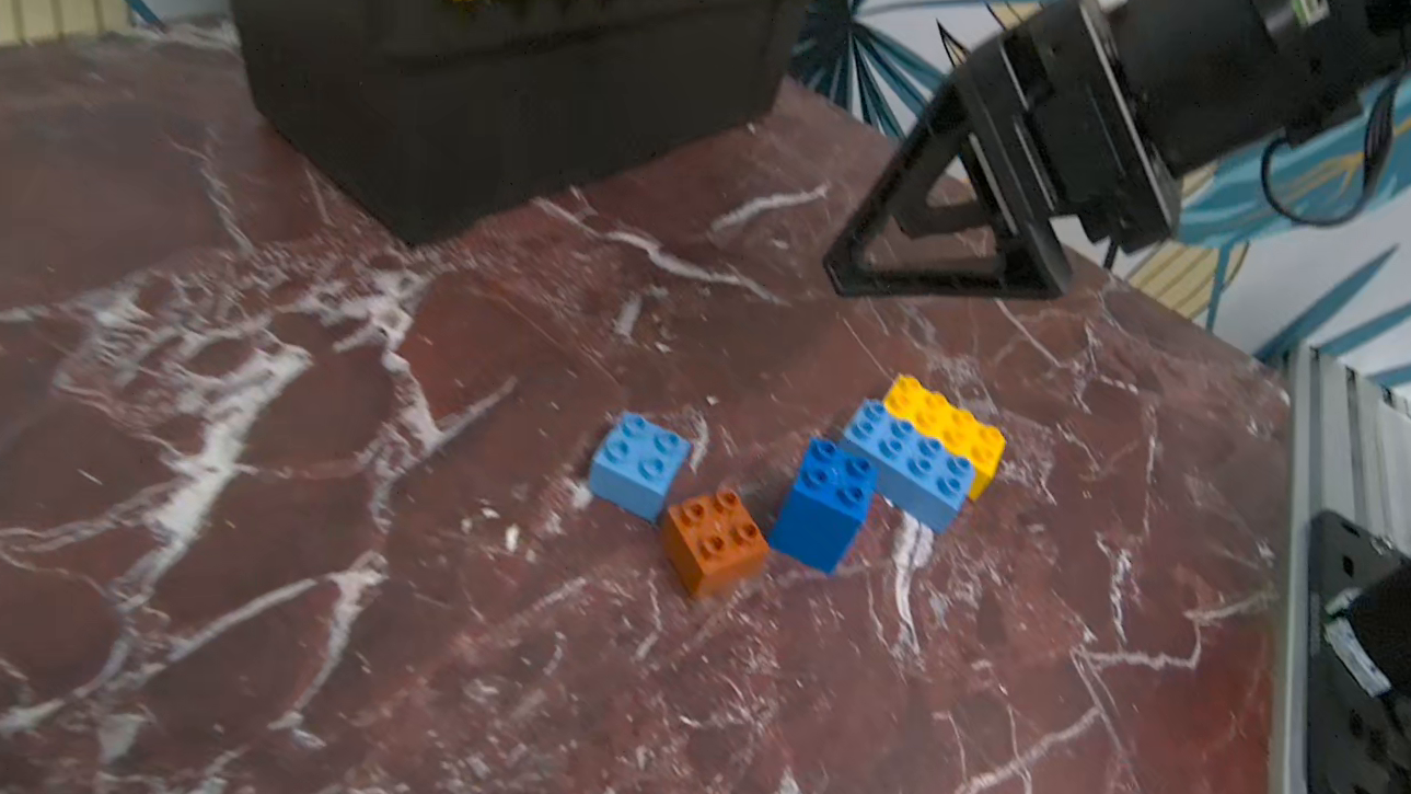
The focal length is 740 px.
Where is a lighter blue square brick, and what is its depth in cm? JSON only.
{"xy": [642, 452], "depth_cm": 31.4}
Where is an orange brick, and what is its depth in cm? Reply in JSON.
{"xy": [715, 543], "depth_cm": 29.4}
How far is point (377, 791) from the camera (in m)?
0.224
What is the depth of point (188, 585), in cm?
24.6
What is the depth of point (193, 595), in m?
0.245
